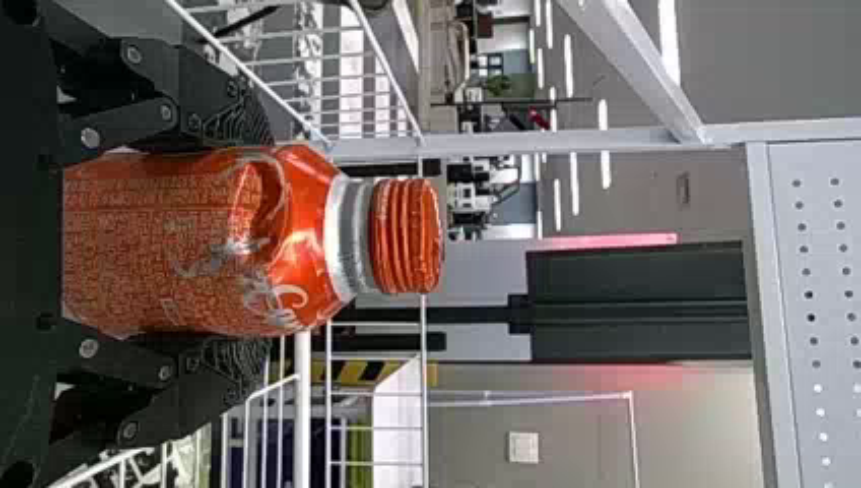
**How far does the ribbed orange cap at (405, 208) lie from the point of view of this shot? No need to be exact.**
Approx. 13 centimeters

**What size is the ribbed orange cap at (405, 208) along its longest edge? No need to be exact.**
Approx. 3 centimeters

